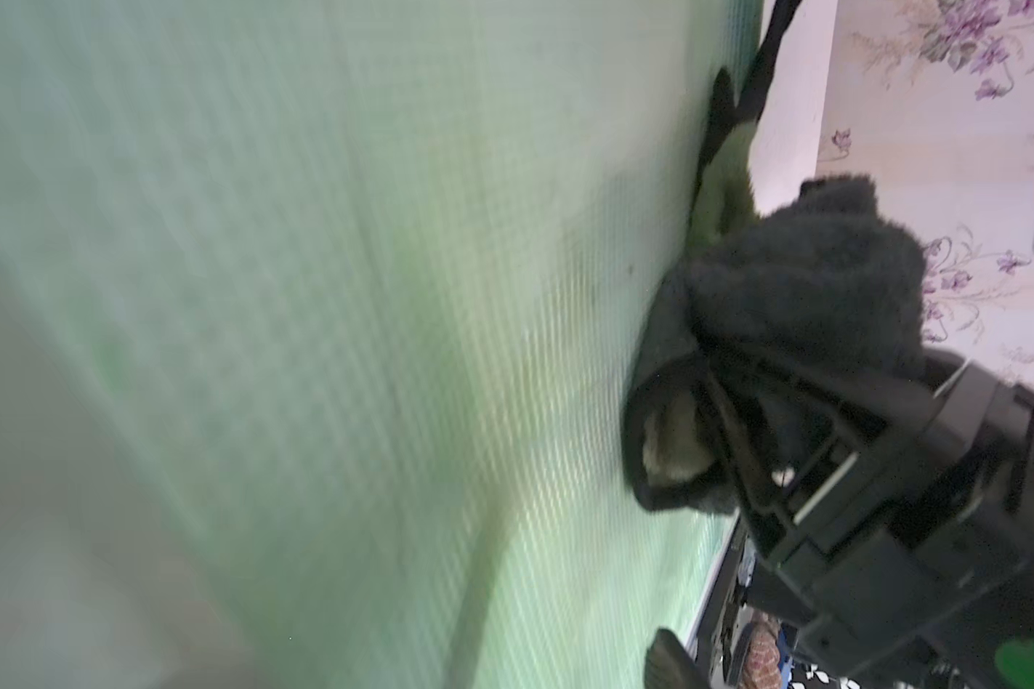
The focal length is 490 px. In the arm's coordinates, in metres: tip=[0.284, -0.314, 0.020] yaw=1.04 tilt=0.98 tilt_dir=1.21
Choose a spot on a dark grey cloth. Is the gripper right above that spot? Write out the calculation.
Dark grey cloth: pixel (805, 285)
Going straight down, the gripper lands at: (485, 615)
Offset right in the image ≈ 0.095 m
Offset up in the image ≈ 0.057 m
Image right, in the arm's axes = (cos(yaw), sin(yaw)) = (cos(1.04), sin(1.04)) = (0.506, 0.862)
Image up, in the arm's axes = (-sin(yaw), cos(yaw)) = (-0.862, 0.506)
Move = offset right * image right + offset up * image up = 0.095 * (0.506, 0.862) + 0.057 * (-0.862, 0.506) = (-0.001, 0.111) m
Target = tip + move = (0.284, -0.314) + (-0.001, 0.111) = (0.283, -0.203) m
Length of the move = sqrt((-0.001)^2 + 0.111^2) = 0.111 m
Lined up (within 0.02 m)? 0.111 >= 0.02, so no
